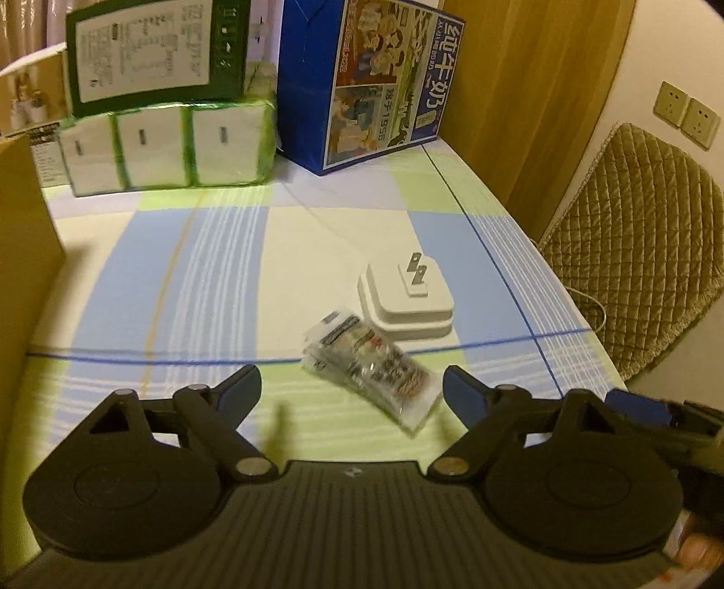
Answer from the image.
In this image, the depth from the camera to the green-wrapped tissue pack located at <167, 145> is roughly 29.1 cm.
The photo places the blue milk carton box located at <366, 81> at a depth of 33.8 cm.
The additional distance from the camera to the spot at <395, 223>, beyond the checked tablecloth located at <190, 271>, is 8.7 cm.
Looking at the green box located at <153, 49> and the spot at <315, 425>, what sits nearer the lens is the spot at <315, 425>.
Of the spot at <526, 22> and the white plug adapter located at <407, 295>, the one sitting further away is the spot at <526, 22>.
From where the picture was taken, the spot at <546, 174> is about 72.4 cm away.
